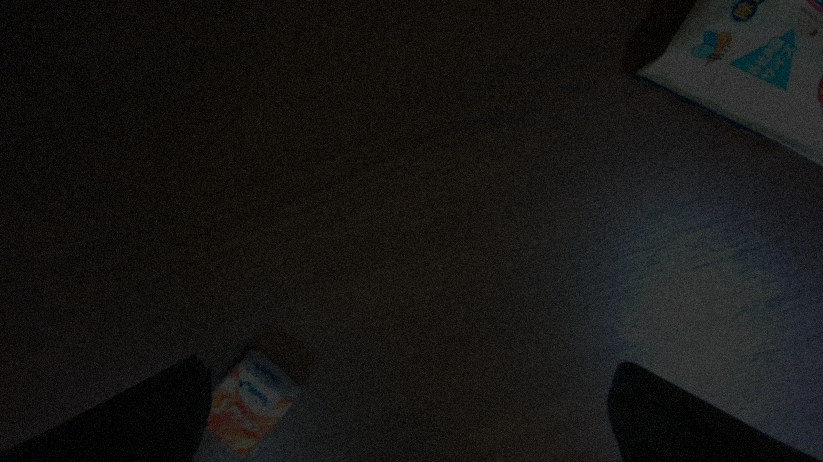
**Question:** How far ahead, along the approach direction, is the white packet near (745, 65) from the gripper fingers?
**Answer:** 0.186 m

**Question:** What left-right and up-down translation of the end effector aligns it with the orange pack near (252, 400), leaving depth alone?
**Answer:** Left: 0.127 m, down: 0.195 m

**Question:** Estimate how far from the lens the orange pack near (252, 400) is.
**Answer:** 0.336 m

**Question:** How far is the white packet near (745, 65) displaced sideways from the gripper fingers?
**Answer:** Right: 0.193 m

